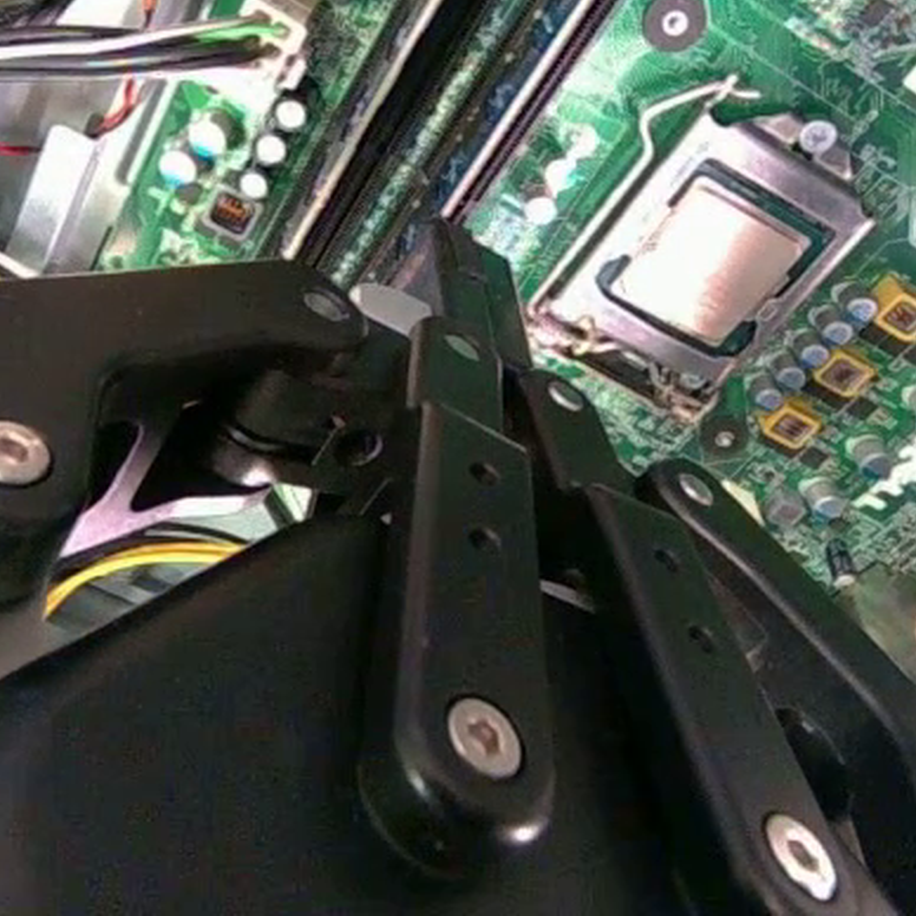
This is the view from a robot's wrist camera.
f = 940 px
Input: Is the processor socket at (699, 265) wider than what fits between fingers that open to 4 cm?
(A) No
(B) Yes
Output: (B)
Input: Horizontal centring check: should the motherboard at (782, 95) move left or right, with the camera held still?
(A) left
(B) right
Output: (A)
Input: Is the motherboard at (782, 95) down or up from the processor socket at (699, 265) as it appears in the image?
(A) down
(B) up
Output: (B)
